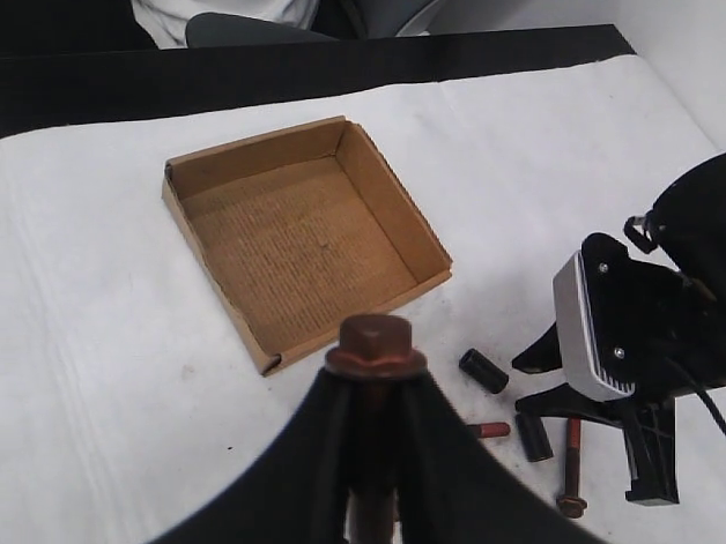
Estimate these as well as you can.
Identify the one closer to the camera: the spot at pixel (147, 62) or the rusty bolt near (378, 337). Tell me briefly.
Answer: The rusty bolt near (378, 337) is nearer.
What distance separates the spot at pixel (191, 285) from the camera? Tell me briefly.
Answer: Approximately 381 millimeters.
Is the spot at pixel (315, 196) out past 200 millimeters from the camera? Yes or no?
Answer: yes
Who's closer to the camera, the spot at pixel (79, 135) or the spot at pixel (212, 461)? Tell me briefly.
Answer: The spot at pixel (212, 461) is closer.
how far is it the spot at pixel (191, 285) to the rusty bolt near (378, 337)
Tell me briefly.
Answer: Around 298 millimeters.
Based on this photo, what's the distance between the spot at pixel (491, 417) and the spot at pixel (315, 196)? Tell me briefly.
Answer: It's about 214 millimeters.
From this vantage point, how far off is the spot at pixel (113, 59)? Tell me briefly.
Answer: Looks like 441 millimeters.
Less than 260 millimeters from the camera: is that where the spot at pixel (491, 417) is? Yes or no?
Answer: no
